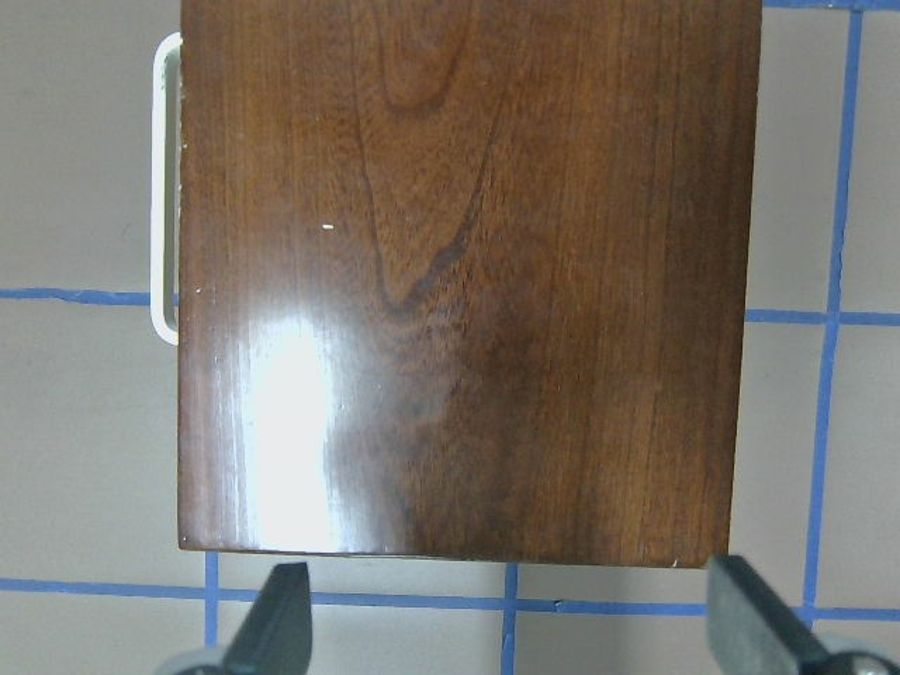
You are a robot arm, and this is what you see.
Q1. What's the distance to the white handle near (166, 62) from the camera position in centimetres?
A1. 34.7

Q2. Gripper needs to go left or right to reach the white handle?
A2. left

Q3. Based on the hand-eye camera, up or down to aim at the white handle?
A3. up

